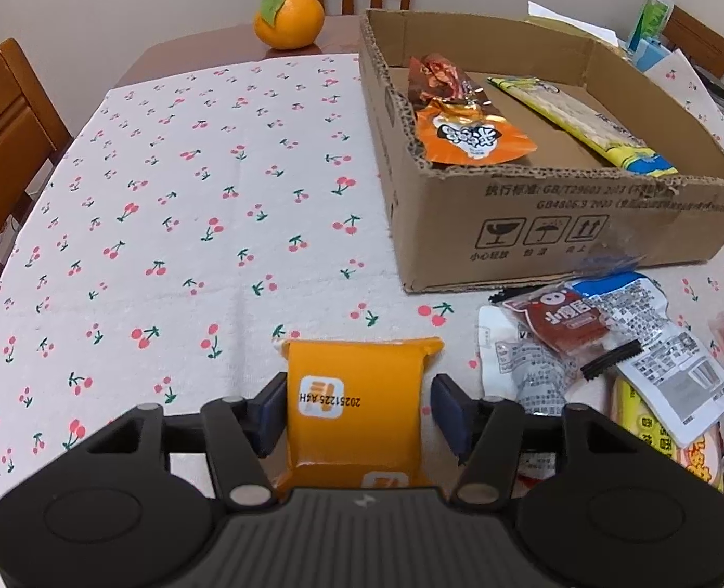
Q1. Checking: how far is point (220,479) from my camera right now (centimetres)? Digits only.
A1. 6.4

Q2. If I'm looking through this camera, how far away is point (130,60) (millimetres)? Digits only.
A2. 944

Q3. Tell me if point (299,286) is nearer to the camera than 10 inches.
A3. yes

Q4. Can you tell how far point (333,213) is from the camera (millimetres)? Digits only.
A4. 224

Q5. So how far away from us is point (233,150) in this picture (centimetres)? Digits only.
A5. 26.0

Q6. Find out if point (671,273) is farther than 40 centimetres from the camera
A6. no

